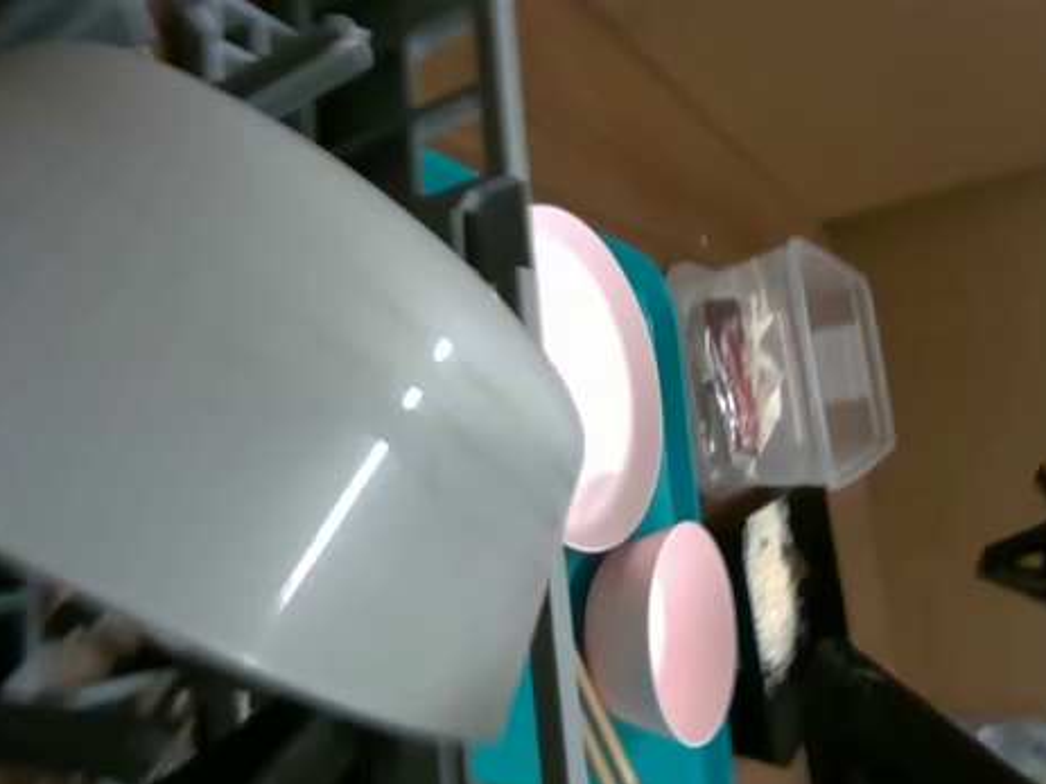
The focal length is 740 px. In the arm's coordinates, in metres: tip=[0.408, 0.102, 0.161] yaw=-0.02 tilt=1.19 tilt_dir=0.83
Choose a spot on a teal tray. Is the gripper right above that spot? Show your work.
Teal tray: at (687, 776)
Spot straight below the gripper: (26, 652)
Offset right in the image ≈ 0.393 m
Offset up in the image ≈ -0.077 m
Image right, in the arm's axes = (cos(yaw), sin(yaw)) = (cos(-0.02), sin(-0.02)) = (1.000, -0.020)
Image up, in the arm's axes = (-sin(yaw), cos(yaw)) = (0.020, 1.000)
Move = offset right * image right + offset up * image up = 0.393 * (1.000, -0.020) + (-0.077) * (0.020, 1.000) = (0.391, -0.085) m
Target = tip + move = (0.408, 0.102) + (0.391, -0.085) = (0.799, 0.017) m
Distance to move = sqrt(0.391^2 + (-0.085)^2) = 0.400 m
Lined up (within 0.02 m)? 0.400 >= 0.02, so no
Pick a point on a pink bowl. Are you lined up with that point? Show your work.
Pink bowl: at (658, 606)
Spot straight below the gripper: (26, 652)
Offset right in the image ≈ 0.271 m
Offset up in the image ≈ 0.023 m
Image right, in the arm's axes = (cos(yaw), sin(yaw)) = (cos(-0.02), sin(-0.02)) = (1.000, -0.020)
Image up, in the arm's axes = (-sin(yaw), cos(yaw)) = (0.020, 1.000)
Move = offset right * image right + offset up * image up = 0.271 * (1.000, -0.020) + 0.023 * (0.020, 1.000) = (0.271, 0.018) m
Target = tip + move = (0.408, 0.102) + (0.271, 0.018) = (0.679, 0.120) m
Distance to move = sqrt(0.271^2 + 0.018^2) = 0.272 m
Lined up (within 0.02 m)? 0.272 >= 0.02, so no
